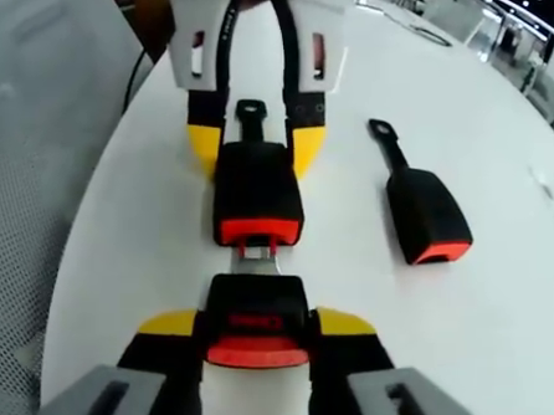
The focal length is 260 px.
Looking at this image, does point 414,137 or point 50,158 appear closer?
point 50,158

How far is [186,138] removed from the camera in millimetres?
205

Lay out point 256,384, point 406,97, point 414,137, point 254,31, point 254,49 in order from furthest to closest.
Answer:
point 254,31, point 254,49, point 406,97, point 414,137, point 256,384

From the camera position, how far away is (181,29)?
0.109 metres

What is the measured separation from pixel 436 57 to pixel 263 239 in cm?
66.8

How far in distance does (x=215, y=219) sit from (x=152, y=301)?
6.0 centimetres

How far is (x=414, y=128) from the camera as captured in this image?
10.23 inches

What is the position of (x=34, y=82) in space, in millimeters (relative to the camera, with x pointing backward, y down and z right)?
(-131, -106, -204)

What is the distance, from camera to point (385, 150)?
221mm

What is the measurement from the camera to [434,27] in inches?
35.04

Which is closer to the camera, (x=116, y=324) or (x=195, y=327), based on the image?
(x=195, y=327)

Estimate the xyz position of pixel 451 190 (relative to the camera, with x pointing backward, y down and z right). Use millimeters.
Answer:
(-210, -13, 167)

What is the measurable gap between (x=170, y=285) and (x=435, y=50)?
0.819 m

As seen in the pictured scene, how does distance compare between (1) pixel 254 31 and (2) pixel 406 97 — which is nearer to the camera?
(2) pixel 406 97

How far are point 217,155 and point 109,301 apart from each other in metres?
0.114

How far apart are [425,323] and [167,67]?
37.4 centimetres

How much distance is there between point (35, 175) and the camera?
0.139 m

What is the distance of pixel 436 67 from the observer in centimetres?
43.5

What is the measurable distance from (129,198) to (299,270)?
12.5 cm

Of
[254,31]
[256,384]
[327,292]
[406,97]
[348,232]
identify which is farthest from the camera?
[254,31]

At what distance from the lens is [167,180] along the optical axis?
0.178 meters

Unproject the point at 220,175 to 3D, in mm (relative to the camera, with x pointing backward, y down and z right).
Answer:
(-153, -19, -34)

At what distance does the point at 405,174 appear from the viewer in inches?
7.10
